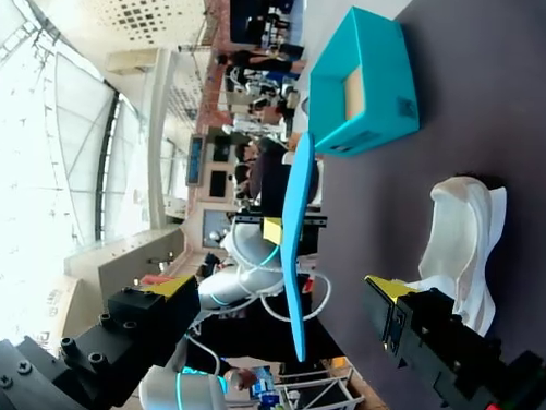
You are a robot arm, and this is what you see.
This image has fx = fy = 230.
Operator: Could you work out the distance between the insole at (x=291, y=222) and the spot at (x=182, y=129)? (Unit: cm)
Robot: 776 centimetres
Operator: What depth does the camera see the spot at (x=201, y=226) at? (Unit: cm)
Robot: 693 centimetres
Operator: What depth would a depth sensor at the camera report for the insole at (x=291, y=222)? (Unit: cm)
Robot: 21 centimetres
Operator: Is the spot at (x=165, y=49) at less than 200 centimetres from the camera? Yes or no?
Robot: no
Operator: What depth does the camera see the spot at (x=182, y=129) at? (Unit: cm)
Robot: 690 centimetres
